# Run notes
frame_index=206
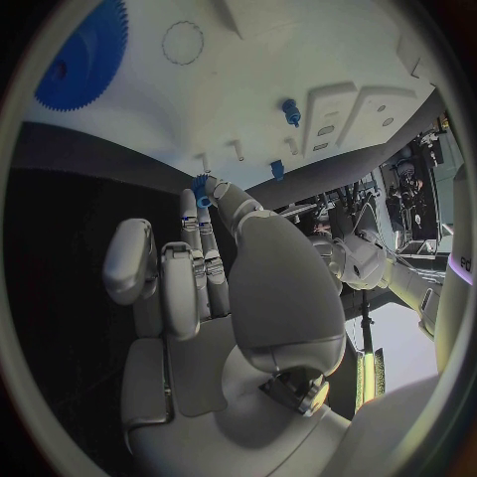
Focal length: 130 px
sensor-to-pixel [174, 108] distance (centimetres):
8.0
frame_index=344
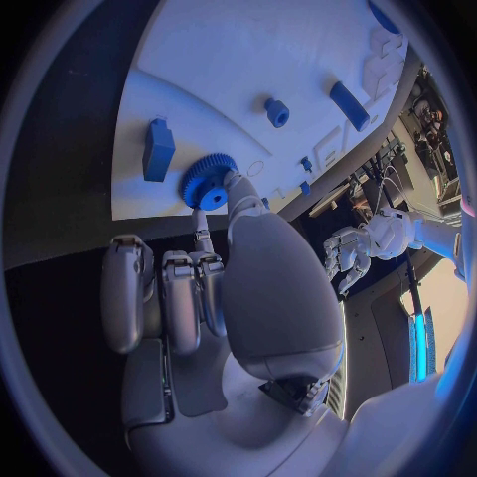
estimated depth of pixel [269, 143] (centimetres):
11.6
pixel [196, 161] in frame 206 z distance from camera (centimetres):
15.4
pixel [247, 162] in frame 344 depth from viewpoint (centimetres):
14.1
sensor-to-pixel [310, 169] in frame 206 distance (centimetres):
26.2
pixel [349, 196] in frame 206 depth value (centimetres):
60.4
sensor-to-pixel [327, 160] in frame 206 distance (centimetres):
22.9
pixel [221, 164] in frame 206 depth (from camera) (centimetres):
17.9
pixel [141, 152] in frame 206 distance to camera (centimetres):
10.5
